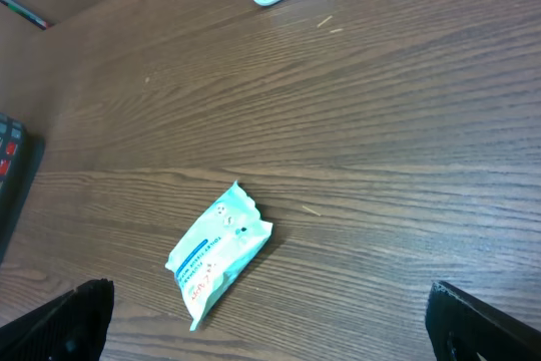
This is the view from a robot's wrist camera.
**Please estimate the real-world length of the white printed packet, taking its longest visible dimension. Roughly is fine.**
11cm

